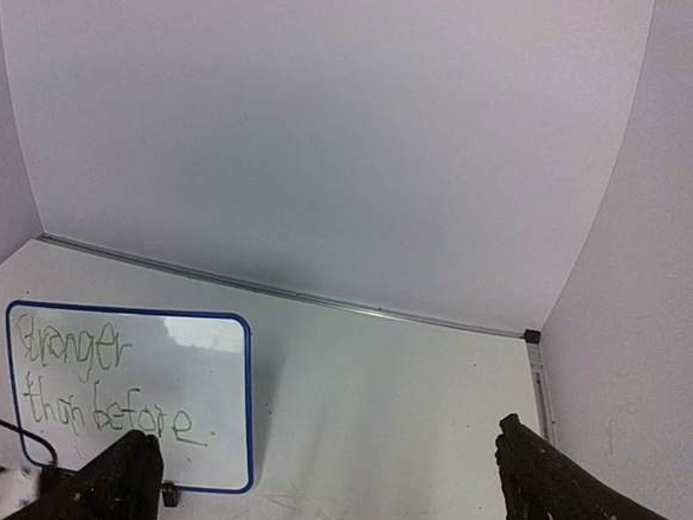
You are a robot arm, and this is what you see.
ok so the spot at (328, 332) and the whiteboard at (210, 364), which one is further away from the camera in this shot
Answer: the spot at (328, 332)
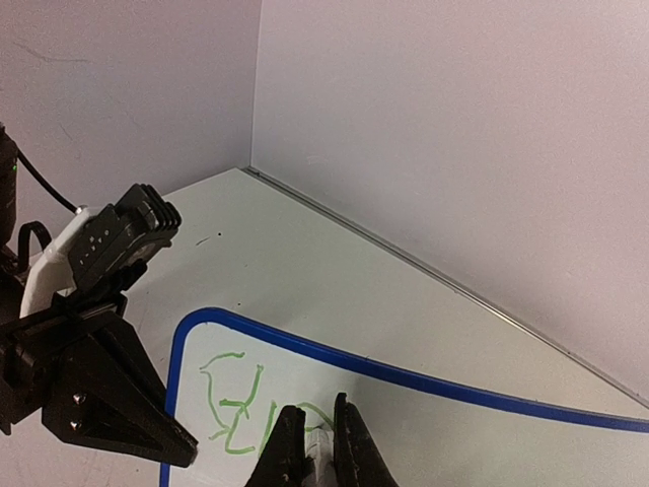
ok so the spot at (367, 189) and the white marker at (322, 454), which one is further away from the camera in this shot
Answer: the spot at (367, 189)
